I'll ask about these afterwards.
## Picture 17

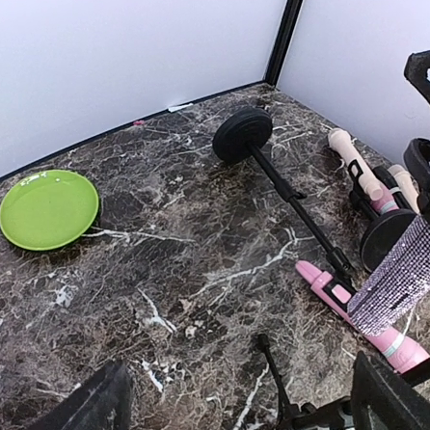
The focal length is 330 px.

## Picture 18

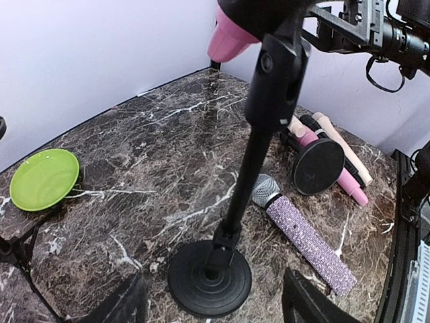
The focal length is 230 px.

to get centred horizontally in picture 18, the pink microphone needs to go left.
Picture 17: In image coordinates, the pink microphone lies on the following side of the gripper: right.
